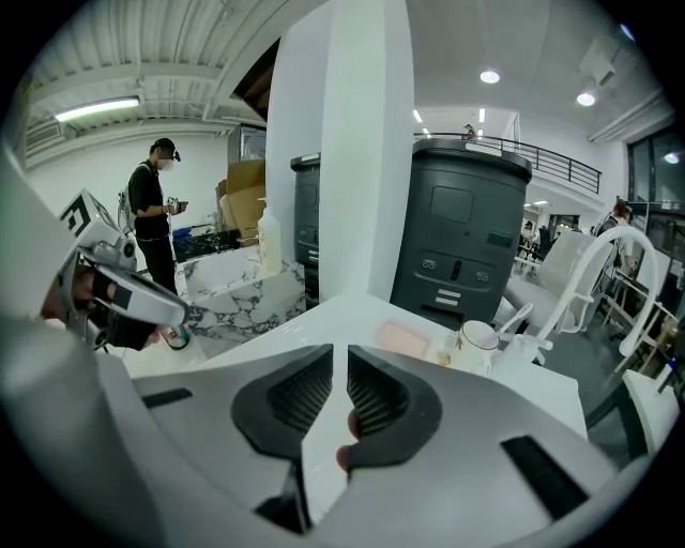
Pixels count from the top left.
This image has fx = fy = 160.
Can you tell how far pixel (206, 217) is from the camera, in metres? Looks like 1.367 m.
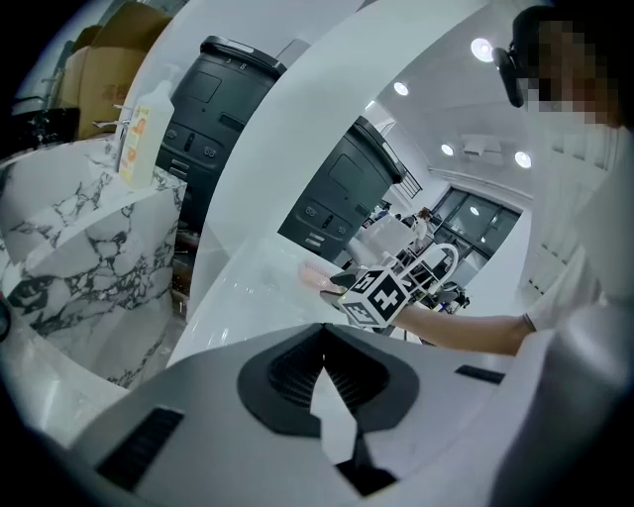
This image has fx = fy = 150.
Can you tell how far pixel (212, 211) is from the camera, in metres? Looks like 0.376 m.
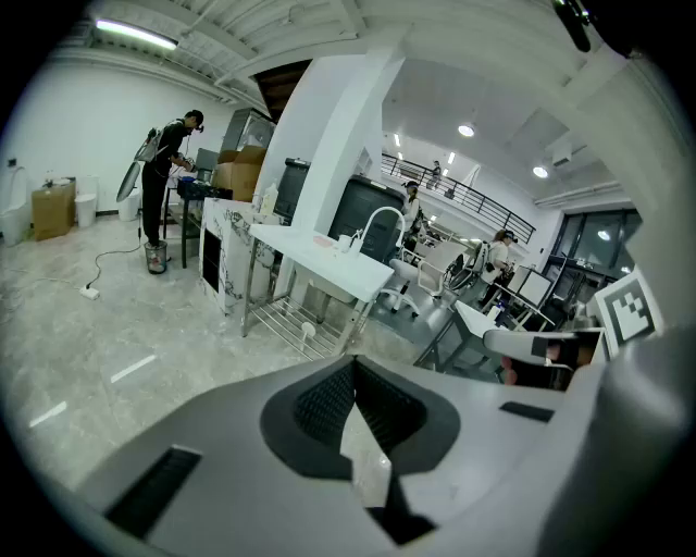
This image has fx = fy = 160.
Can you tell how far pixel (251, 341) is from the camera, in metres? Looks like 1.038 m.
